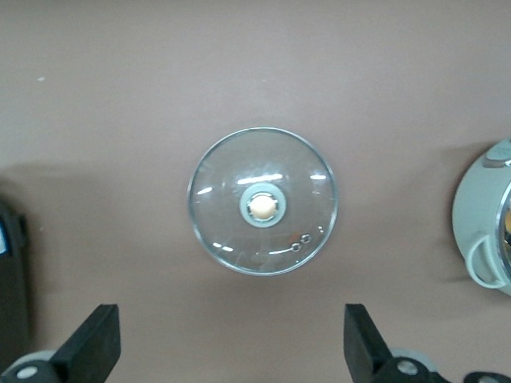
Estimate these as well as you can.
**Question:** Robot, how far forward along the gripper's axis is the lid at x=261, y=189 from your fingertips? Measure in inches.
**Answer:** 17

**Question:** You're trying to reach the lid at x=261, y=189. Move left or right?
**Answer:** right

